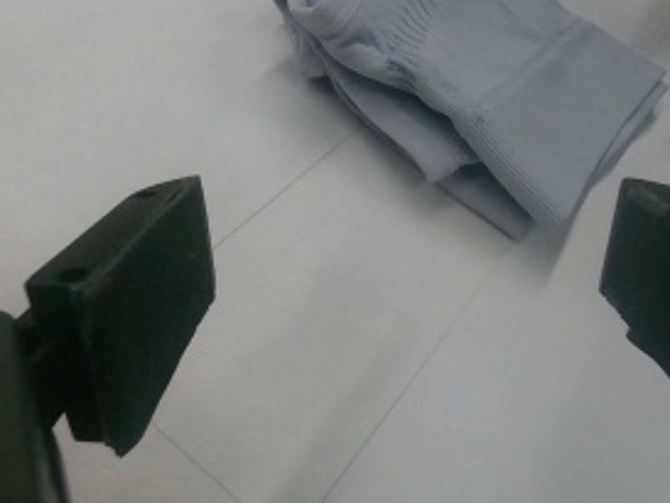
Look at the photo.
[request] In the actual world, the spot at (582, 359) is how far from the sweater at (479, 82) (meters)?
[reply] 0.123 m
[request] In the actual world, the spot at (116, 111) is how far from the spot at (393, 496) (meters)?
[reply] 0.203 m
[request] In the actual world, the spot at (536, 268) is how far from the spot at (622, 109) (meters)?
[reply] 0.109 m
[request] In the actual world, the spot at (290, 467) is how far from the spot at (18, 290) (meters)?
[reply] 0.114 m
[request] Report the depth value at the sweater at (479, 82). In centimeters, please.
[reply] 22.7 cm
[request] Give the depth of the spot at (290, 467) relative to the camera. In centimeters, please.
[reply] 16.8 cm
